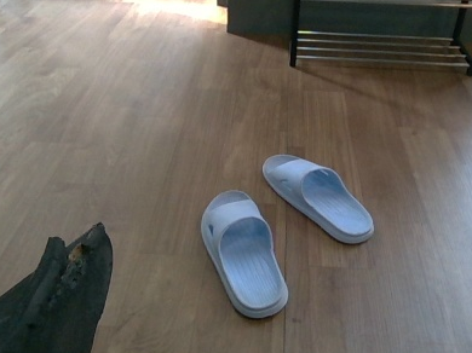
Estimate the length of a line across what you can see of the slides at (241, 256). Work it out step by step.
Actual size ~ 9.2 cm
Opposite edges: (216, 268), (272, 242)
Size in the image = sqrt((272 - 216)**2 + (268 - 242)**2) = 62 px
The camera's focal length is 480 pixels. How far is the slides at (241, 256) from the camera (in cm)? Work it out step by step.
Distance from the camera = focal length * actual size / size in the image = 480 * 9.2 / 62 = 71.2 cm
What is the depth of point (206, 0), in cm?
179.6
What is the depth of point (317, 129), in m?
1.06
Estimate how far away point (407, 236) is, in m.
0.80
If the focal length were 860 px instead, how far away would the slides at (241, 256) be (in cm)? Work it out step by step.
Distance from the camera = focal length * actual size / size in the image = 860 * 9.2 / 62 = 127.6 cm
